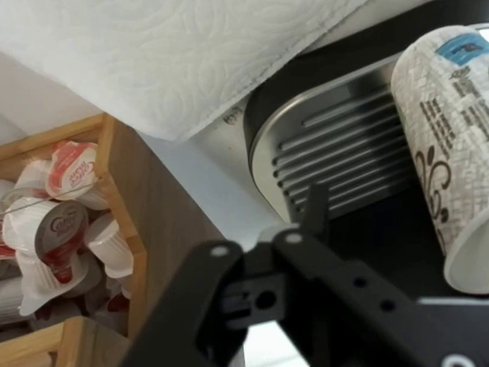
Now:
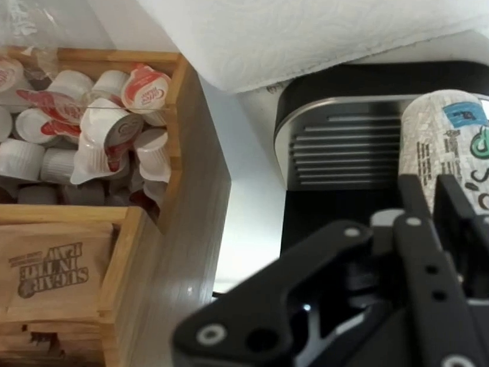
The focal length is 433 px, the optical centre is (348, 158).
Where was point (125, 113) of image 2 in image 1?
[52, 205]
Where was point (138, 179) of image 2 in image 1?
[112, 282]
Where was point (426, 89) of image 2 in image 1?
[408, 42]
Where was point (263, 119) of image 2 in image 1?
[235, 160]
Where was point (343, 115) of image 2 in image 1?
[320, 112]
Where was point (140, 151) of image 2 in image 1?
[93, 247]
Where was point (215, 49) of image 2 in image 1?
[137, 89]
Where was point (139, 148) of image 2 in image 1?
[91, 243]
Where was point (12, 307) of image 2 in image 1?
out of view
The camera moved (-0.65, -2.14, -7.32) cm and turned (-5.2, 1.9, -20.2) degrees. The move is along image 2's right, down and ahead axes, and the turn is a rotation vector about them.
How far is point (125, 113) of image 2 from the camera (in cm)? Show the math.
Match in image 1: (52, 205)
Lens distortion: small
Without the rotation = (52, 205) rotated by (5.2, -1.9, 20.2) degrees = (38, 56)
Disparity in x = 38 - 125 = -87 px
Pixels from centre = 38 - 348 = -310 px
Depth = (focal length * move right - pixels from centre * move ahead) / disparity = (433 * (-0.65) - (-310) * (-7.32)) / (-87) = (-281.45 - 2269.2) / (-87) = -2550.65 / (-87) = 29.3 cm
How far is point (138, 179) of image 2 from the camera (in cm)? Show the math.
Match in image 1: (112, 282)
Lens distortion: small
Without the rotation = (112, 282) rotated by (5.2, -1.9, 20.2) degrees = (75, 152)
Disparity in x = 75 - 138 = -63 px
Pixels from centre = 75 - 348 = -273 px
Depth = (focal length * move right - pixels from centre * move ahead) / disparity = (433 * (-0.65) - (-273) * (-7.32)) / (-63) = (-281.45 - 1998.36) / (-63) = -2279.81 / (-63) = 36.2 cm
